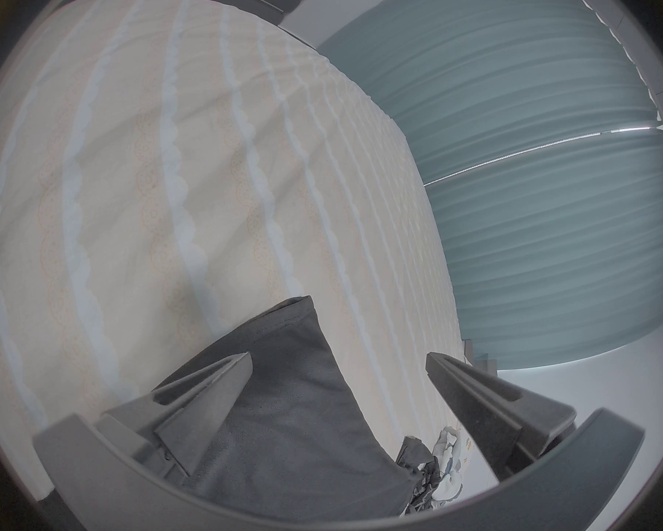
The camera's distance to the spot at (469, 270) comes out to 118.2 cm.
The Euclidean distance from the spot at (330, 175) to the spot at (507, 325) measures 174.4 cm.
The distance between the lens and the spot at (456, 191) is 106.5 cm.
